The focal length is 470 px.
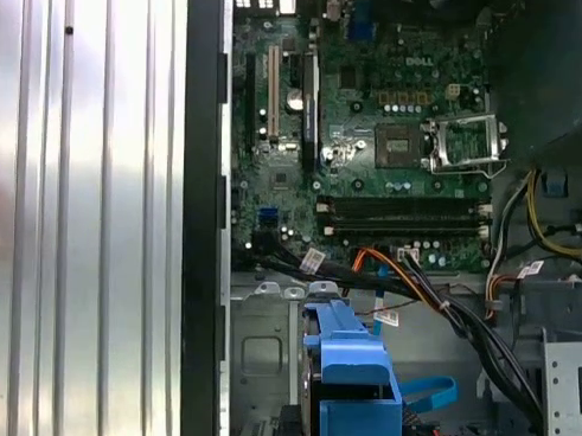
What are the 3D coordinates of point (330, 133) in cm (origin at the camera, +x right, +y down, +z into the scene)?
(3.7, -7.9, 44.6)

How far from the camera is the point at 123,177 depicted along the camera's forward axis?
17.99 inches

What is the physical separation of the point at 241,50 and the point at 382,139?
0.158 m

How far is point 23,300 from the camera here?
438 millimetres

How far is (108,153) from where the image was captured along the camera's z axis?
462 millimetres

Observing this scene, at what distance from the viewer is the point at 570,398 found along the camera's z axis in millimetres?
270

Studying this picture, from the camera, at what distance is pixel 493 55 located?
44.7cm

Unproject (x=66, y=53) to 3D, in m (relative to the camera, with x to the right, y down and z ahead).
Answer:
(-0.220, -0.161, 0.482)

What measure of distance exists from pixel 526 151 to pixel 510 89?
0.218 feet

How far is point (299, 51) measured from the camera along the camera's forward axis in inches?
17.98

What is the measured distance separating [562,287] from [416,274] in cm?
11.0

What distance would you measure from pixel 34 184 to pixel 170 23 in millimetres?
204

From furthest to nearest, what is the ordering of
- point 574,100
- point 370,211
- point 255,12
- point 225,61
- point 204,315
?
1. point 255,12
2. point 370,211
3. point 574,100
4. point 225,61
5. point 204,315

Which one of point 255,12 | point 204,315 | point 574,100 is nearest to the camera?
point 204,315

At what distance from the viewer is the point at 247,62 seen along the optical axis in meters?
0.452

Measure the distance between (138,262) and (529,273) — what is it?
340mm

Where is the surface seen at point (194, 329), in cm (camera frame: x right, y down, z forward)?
(-5.4, 6.3, 26.4)

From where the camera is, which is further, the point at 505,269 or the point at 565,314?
the point at 505,269

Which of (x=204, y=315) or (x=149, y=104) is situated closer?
(x=204, y=315)

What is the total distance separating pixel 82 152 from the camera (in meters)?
0.461

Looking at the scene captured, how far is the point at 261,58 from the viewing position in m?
0.455

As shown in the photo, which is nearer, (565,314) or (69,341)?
(565,314)

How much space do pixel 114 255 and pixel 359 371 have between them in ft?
1.238
